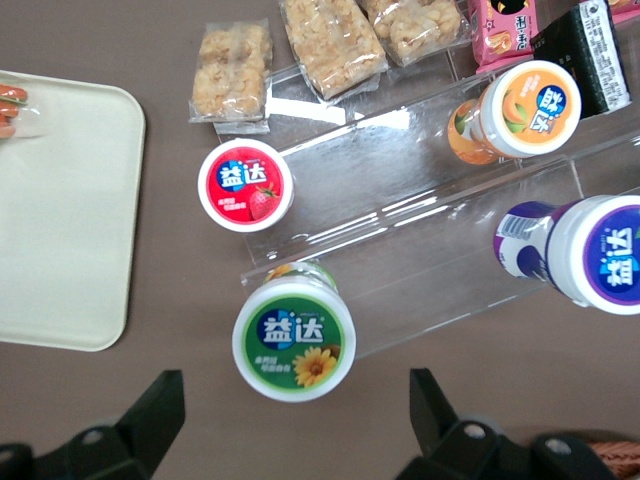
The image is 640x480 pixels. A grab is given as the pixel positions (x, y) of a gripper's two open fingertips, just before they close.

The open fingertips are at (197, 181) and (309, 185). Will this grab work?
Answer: Yes

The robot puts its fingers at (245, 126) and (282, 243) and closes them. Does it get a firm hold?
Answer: No

